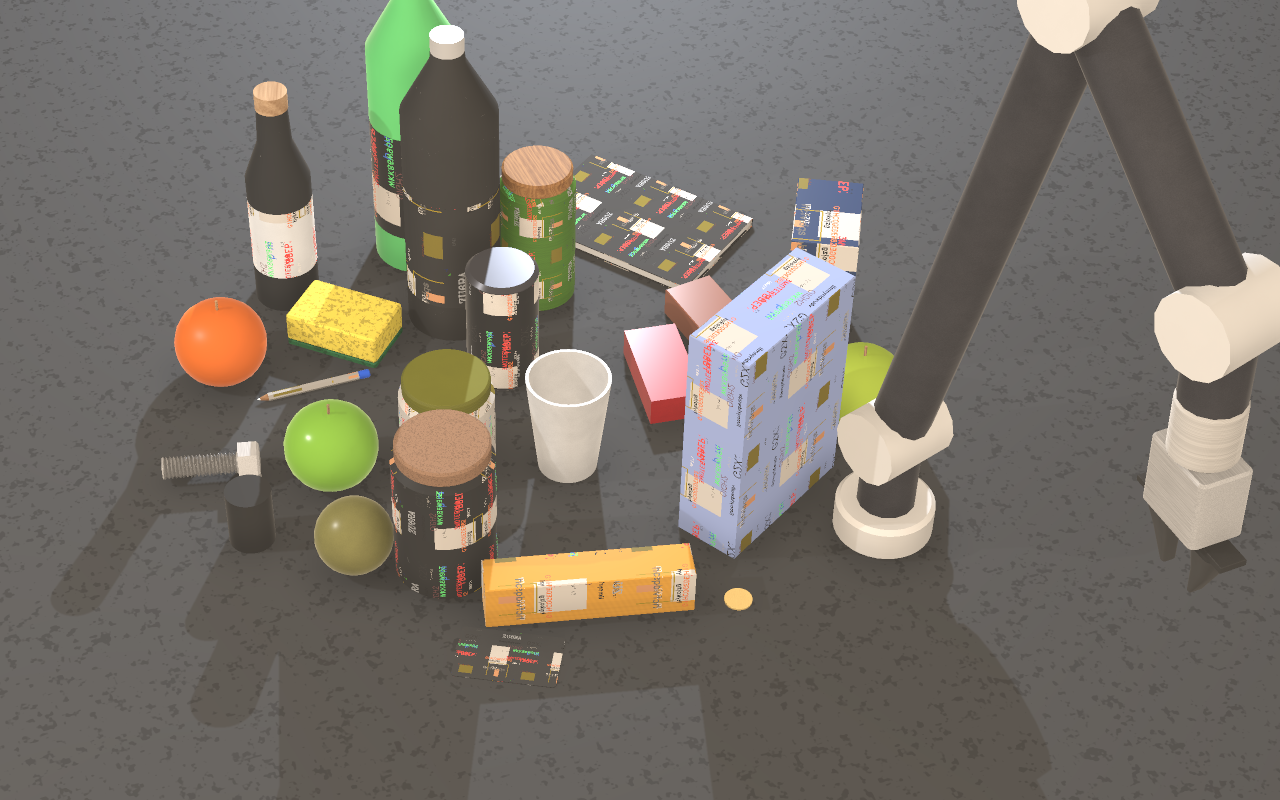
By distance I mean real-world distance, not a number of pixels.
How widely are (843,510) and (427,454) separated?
36.9cm

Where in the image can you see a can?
(503, 313)

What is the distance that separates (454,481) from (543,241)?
0.377 meters

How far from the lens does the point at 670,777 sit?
1839 millimetres

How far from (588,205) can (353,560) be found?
55.4 centimetres

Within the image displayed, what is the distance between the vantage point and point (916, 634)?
6.422 ft

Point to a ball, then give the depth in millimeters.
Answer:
(354,535), 1943 millimeters

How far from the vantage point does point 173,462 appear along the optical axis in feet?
6.730

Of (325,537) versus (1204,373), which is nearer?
(1204,373)

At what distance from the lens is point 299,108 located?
2.482 metres

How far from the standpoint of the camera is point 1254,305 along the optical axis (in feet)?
5.145

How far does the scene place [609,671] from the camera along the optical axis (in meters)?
1.918

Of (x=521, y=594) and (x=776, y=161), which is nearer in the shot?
(x=521, y=594)

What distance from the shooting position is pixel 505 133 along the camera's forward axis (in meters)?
2.460

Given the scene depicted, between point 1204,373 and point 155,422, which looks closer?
point 1204,373

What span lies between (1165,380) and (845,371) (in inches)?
12.82

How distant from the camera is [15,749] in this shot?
1841 millimetres

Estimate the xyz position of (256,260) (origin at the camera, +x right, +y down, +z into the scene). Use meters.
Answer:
(-0.359, -0.131, 2.213)

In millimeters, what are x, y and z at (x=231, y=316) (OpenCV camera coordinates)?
(-366, -75, 2116)
